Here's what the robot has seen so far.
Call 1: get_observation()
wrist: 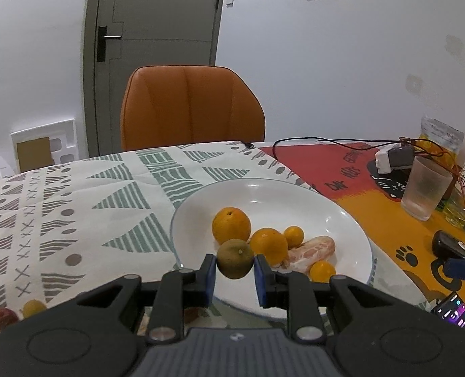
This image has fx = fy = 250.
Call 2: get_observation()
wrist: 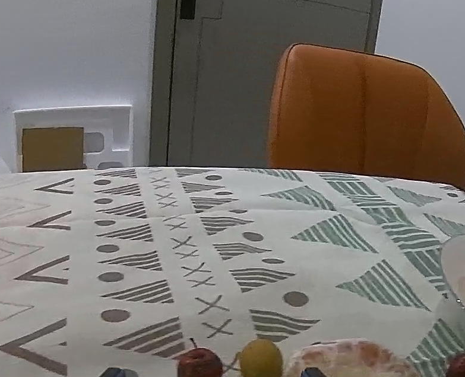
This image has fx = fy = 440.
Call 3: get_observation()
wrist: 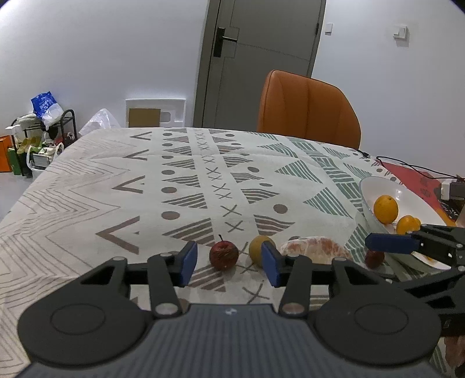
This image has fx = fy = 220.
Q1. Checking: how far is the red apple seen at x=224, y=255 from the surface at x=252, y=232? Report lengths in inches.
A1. It comes to 2.1 inches.

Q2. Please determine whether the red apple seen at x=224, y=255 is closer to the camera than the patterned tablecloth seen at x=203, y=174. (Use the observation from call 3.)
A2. yes

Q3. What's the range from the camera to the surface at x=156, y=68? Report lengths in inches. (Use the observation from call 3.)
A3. 51.7 inches or so.

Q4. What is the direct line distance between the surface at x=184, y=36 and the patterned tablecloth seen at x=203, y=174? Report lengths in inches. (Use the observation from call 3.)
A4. Looks like 57.0 inches.

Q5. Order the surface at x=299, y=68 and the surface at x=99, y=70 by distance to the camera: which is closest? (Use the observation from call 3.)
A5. The nearer one is the surface at x=99, y=70.

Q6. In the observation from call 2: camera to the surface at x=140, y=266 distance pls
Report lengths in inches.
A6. Roughly 12.9 inches from the viewpoint.

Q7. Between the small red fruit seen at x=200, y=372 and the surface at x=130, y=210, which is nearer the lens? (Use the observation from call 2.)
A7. The small red fruit seen at x=200, y=372, I think.

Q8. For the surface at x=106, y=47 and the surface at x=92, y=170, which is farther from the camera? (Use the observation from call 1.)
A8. The surface at x=106, y=47 is further away.

